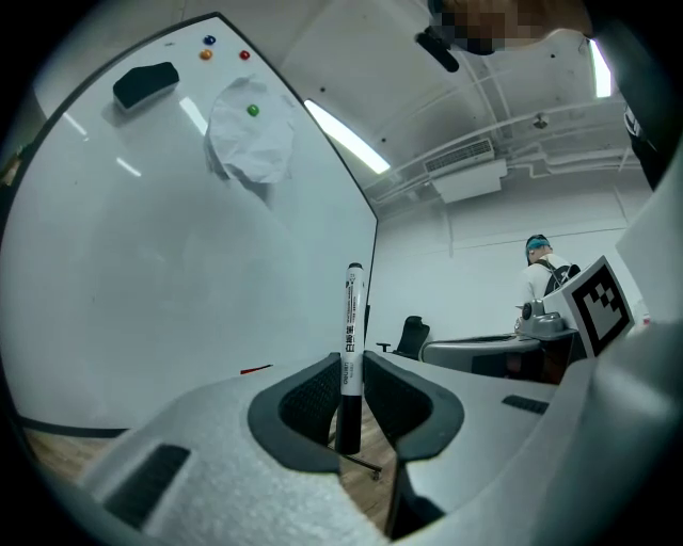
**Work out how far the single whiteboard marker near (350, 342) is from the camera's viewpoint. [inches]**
4.5 inches

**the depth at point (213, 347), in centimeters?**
24.5 centimeters

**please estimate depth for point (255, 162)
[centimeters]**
28.4 centimeters

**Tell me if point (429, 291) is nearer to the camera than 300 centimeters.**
Yep

